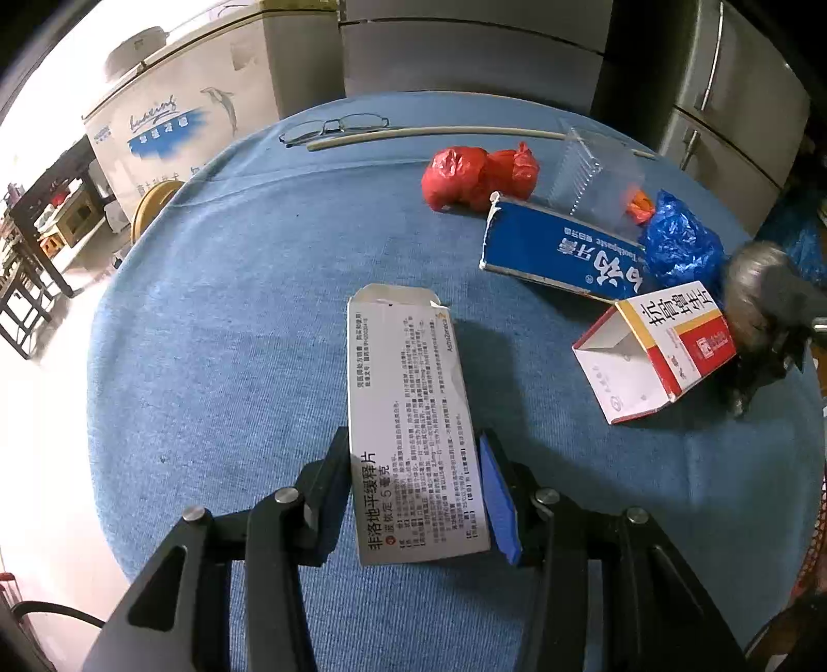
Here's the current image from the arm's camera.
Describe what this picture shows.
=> A black gripper is positioned around a white medicine box on a table with a blue cover, with glasses, a thin stick, crumpled plastic bags, a blue toothpaste box and other packaging farther back.
What's the grasp width for the long white medicine box at [409, 429]? Reply in plain English.
=> The long white medicine box at [409, 429] measures 1.8 inches across.
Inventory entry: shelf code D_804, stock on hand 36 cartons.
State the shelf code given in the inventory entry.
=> The shelf code is D_804.
